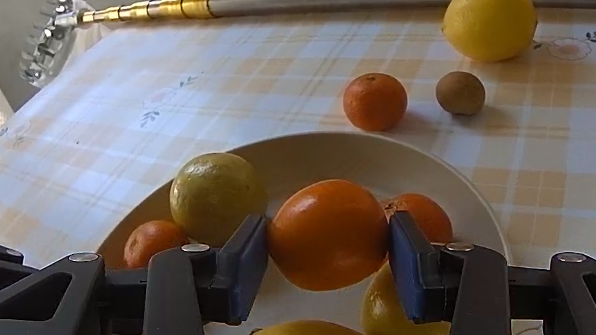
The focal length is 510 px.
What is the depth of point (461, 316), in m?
0.07
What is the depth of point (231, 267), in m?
0.10
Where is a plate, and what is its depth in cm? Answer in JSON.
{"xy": [391, 168], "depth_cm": 24.8}
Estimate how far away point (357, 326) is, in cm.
19.6
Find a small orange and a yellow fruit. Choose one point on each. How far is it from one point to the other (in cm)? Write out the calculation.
Small orange: at (376, 100), depth ≈ 29.0 cm
Yellow fruit: at (490, 20), depth ≈ 30.7 cm
Offset in the image plane ≈ 9.0 cm
Depth offset = 30.7 − 29.0 = 1.7 cm
Total distance = √(offset in the image plane² + depth offset²) = √(9.0² + 1.7²) = 9.2 cm
